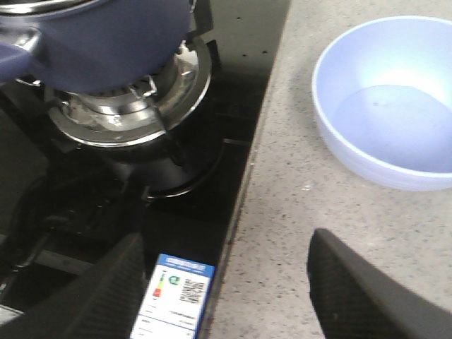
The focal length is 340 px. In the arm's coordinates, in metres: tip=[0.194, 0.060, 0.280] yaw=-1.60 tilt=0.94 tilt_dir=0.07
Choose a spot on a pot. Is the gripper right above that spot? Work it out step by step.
Pot: at (82, 46)
Spot straight below the gripper: (262, 324)
Error right in the picture: about -0.106 m
Error up in the picture: about 0.167 m
Picture right, in the arm's axes = (cos(yaw), sin(yaw)) = (cos(-1.60), sin(-1.60)) = (-0.029, -1.000)
Picture up, in the arm's axes = (-sin(yaw), cos(yaw)) = (1.000, -0.029)
Move = error right * picture right + error up * picture up = -0.106 * (-0.029, -1.000) + 0.167 * (1.000, -0.029) = (0.170, 0.101) m
New position = tip + move = (0.194, 0.060) + (0.170, 0.101) = (0.364, 0.161) m
Distance to move = sqrt(0.170^2 + 0.101^2) = 0.198 m
Lined up (within 0.02 m)? 0.198 >= 0.02, so no
